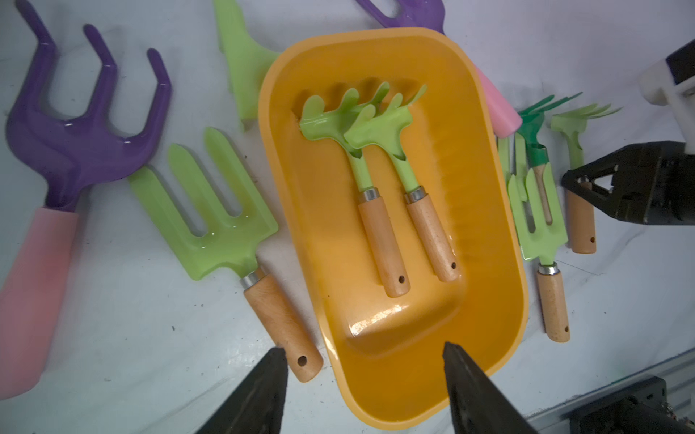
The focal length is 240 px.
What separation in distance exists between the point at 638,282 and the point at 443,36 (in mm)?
464

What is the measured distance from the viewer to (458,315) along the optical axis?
24.1 cm

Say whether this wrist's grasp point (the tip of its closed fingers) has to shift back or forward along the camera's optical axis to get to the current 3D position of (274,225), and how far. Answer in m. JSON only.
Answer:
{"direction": "forward", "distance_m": 0.099}

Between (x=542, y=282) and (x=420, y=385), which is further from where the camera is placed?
(x=542, y=282)

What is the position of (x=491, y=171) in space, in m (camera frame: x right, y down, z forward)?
(0.107, -0.034, 0.192)

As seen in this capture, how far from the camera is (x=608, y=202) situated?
8.91 inches

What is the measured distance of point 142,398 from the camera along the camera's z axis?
0.563 feet

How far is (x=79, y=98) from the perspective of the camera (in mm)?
160

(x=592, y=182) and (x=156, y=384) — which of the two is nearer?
(x=156, y=384)

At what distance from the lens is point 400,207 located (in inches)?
9.09

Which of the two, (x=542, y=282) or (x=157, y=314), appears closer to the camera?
(x=157, y=314)

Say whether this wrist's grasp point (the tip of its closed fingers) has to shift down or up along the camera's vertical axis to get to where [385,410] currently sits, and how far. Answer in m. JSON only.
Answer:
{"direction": "down", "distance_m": 0.080}

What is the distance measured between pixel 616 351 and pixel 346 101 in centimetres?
49.4

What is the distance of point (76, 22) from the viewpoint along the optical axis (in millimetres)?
159

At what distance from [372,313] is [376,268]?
0.04m

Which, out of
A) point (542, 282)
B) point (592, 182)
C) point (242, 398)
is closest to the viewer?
point (242, 398)

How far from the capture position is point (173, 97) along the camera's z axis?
0.578ft

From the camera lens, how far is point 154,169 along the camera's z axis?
0.567ft

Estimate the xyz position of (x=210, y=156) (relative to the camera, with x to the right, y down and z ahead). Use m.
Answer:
(-0.110, -0.043, 0.184)

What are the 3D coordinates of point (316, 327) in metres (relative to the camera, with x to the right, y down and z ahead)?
(-0.034, 0.089, 0.211)

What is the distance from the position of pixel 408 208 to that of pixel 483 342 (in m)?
0.13

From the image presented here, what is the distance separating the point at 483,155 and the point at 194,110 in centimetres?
22.4

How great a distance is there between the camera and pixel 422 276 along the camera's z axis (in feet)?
0.78

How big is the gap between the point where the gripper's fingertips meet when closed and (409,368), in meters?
0.15

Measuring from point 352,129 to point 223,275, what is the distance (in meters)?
0.15

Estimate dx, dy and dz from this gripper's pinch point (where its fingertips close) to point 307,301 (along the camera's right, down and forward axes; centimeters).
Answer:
(-4.2, 1.7, 11.3)

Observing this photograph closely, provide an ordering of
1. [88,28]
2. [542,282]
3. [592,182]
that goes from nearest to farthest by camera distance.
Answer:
[88,28]
[592,182]
[542,282]
